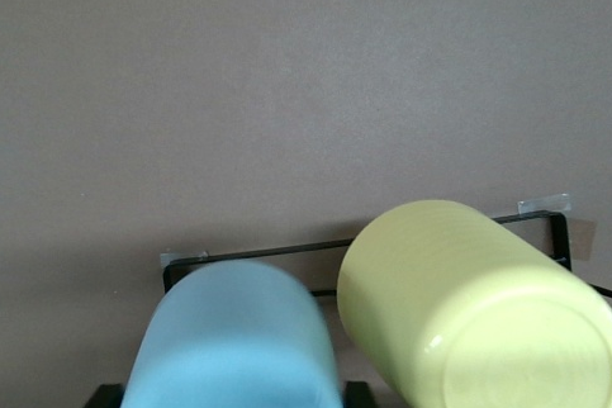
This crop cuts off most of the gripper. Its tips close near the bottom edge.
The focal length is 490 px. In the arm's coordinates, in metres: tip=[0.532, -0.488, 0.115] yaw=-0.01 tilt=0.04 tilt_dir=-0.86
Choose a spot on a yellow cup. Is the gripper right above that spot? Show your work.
Yellow cup: pixel (484, 330)
Spot straight below the gripper: (235, 401)
Gap right in the image ≈ 0.068 m
Gap up in the image ≈ 0.035 m
Image right, in the arm's axes = (cos(yaw), sin(yaw)) = (cos(-0.01), sin(-0.01)) = (1.000, -0.010)
Image up, in the arm's axes = (-sin(yaw), cos(yaw)) = (0.010, 1.000)
Move = gap right * image right + gap up * image up = 0.068 * (1.000, -0.010) + 0.035 * (0.010, 1.000) = (0.068, 0.034) m
New position = tip + move = (0.532, -0.488) + (0.068, 0.034) = (0.600, -0.454) m
Length of the move = sqrt(0.068^2 + 0.034^2) = 0.076 m
Lined up (within 0.02 m)? 0.076 >= 0.02, so no
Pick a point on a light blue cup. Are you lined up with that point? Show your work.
Light blue cup: pixel (229, 394)
Spot straight below the gripper: (235, 401)
Gap right in the image ≈ 0.001 m
Gap up in the image ≈ 0.024 m
Image right, in the arm's axes = (cos(yaw), sin(yaw)) = (cos(-0.01), sin(-0.01)) = (1.000, -0.010)
Image up, in the arm's axes = (-sin(yaw), cos(yaw)) = (0.010, 1.000)
Move = gap right * image right + gap up * image up = 0.001 * (1.000, -0.010) + 0.024 * (0.010, 1.000) = (0.001, 0.024) m
New position = tip + move = (0.532, -0.488) + (0.001, 0.024) = (0.533, -0.464) m
Length of the move = sqrt(0.001^2 + 0.024^2) = 0.024 m
Lined up (within 0.02 m)? 0.024 >= 0.02, so no
